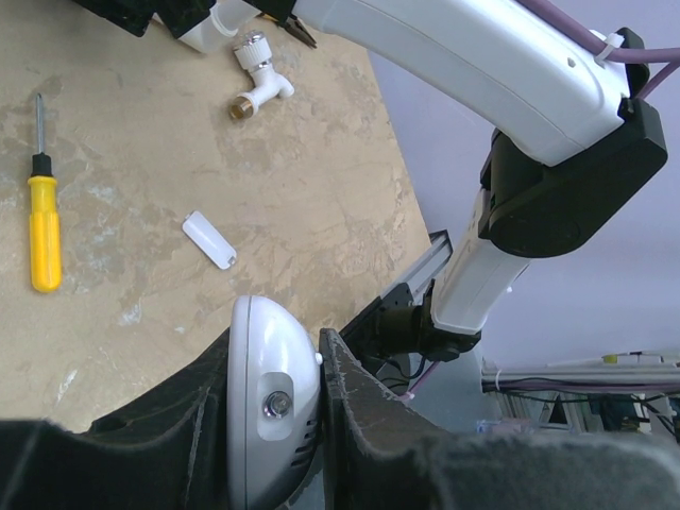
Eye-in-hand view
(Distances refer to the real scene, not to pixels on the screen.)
I'm wondering how far pixel (528, 245) is from pixel (661, 312). Tell me briefly.
Roughly 0.576 metres.
Is pixel (393, 387) in front of pixel (39, 169), as seen from the camera? True or false?
False.
Camera-to-pixel (380, 371) range? Tell me briefly.
Pixel (380, 371) sits about 0.616 metres away.
How far does pixel (137, 207) lie from the point of view of this shot? Tell me briefly.
I'd say 0.382 metres.
